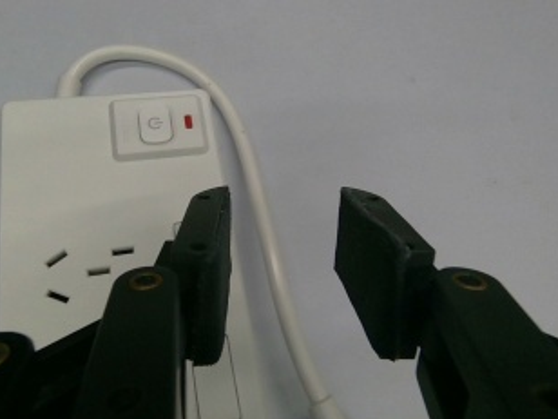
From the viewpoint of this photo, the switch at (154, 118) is 16.4 cm away.
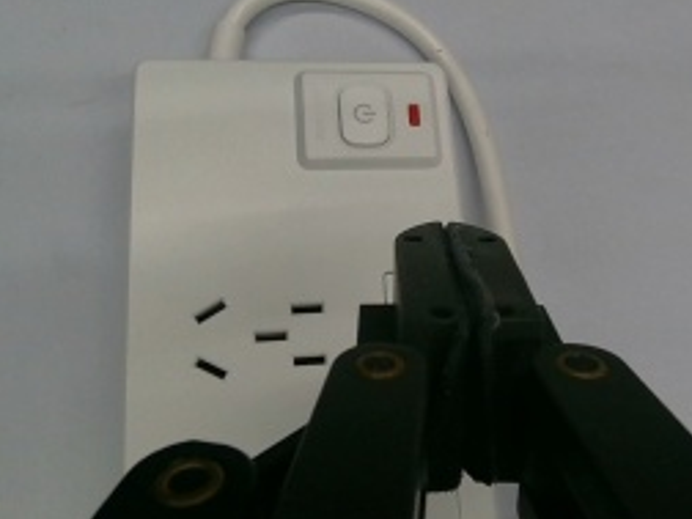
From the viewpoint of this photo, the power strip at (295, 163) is 15.7 cm away.
